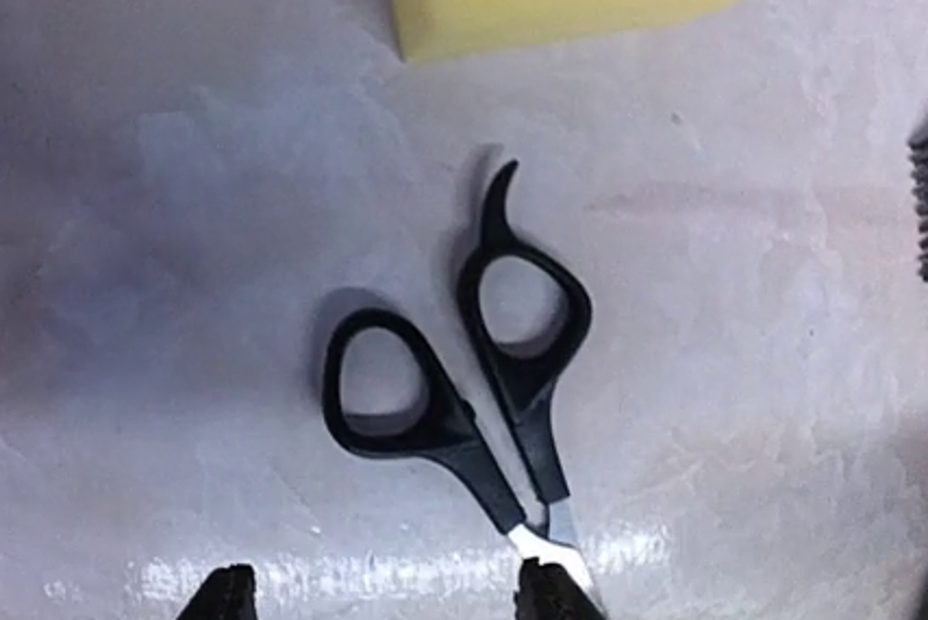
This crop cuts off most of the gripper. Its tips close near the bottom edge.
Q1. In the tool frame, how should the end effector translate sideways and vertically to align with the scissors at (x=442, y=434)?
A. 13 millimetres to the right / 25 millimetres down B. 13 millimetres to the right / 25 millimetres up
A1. A. 13 millimetres to the right / 25 millimetres down

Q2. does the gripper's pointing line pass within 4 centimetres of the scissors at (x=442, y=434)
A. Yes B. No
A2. A. Yes

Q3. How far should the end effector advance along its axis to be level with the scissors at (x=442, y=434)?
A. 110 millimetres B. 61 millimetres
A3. B. 61 millimetres

